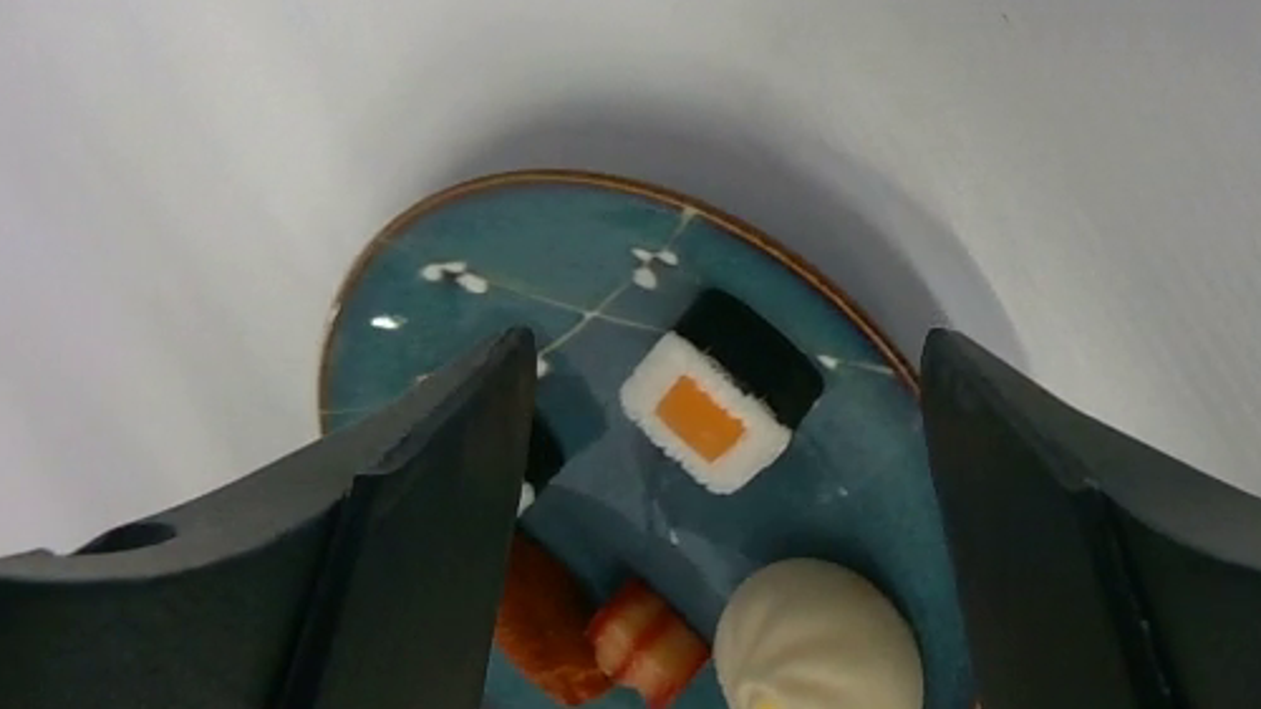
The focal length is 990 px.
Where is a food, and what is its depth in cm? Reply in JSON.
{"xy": [818, 667], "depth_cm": 24.5}
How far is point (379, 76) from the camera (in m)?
0.295
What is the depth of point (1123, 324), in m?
0.230
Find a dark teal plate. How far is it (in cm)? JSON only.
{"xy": [593, 263], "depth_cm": 26.6}
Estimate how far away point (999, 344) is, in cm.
24.5
